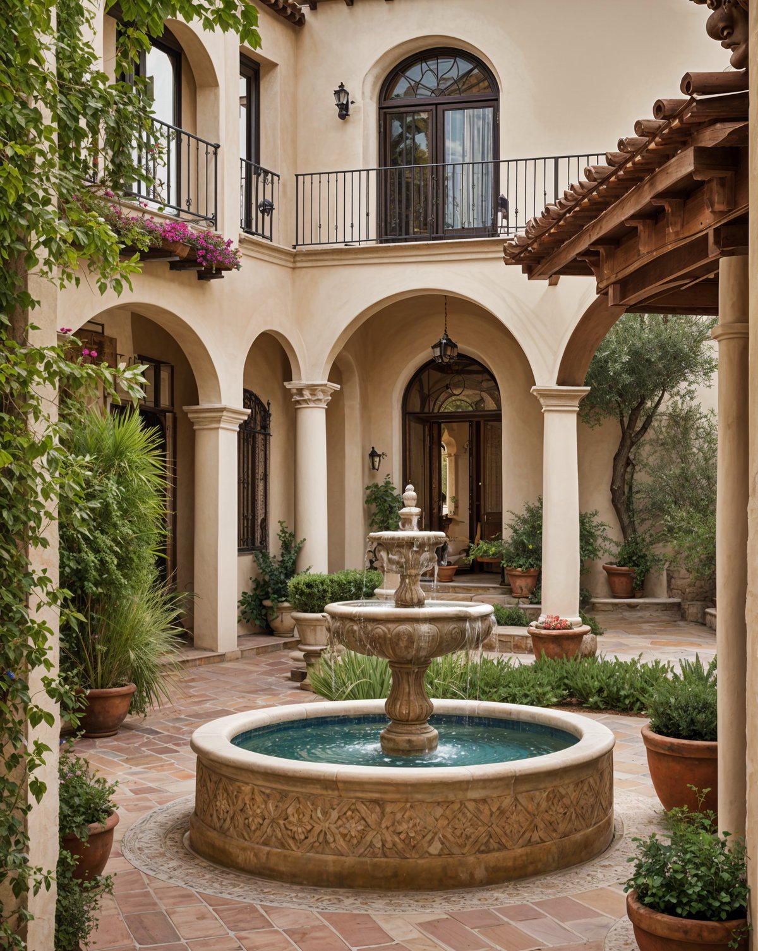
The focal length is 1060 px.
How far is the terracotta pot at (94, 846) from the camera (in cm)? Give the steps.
Edge pixels: (63, 847), (119, 818)
Real size ≈ 28.9 cm
Size in pixels = sqrt((119 - 63)^2 + (847 - 818)^2) = 63 px
Distance = focal length * real size / size in pixels = 1060 * 28.9 / 63 = 486.3 cm
